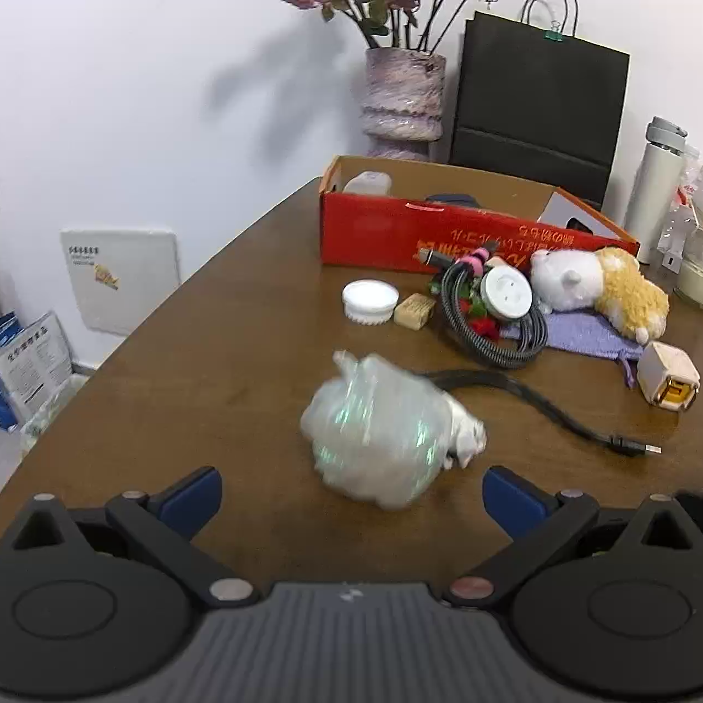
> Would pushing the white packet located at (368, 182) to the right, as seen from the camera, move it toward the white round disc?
Yes
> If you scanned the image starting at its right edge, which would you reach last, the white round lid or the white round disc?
The white round lid
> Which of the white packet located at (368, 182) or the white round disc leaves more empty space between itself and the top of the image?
The white round disc
